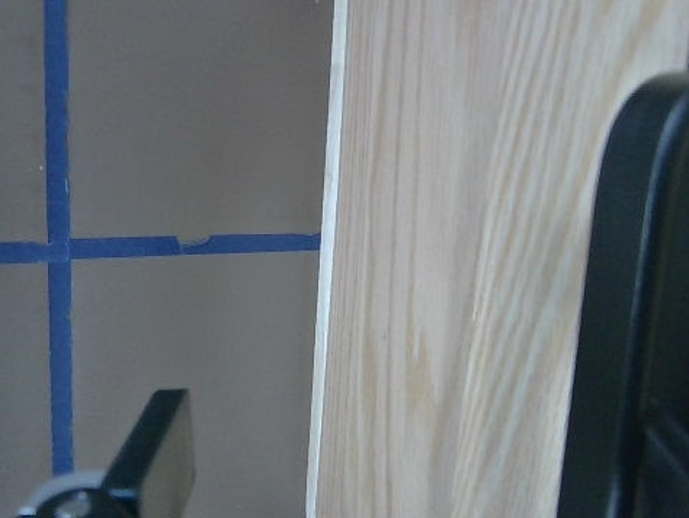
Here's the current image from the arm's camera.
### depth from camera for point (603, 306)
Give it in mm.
approx. 135 millimeters

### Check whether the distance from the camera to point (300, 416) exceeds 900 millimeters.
nope

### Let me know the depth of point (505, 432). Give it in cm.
approx. 23.4 centimeters

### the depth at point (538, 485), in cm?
approx. 22.1 centimeters

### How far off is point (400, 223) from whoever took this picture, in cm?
approx. 28.9 centimeters

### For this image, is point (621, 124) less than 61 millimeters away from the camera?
nope

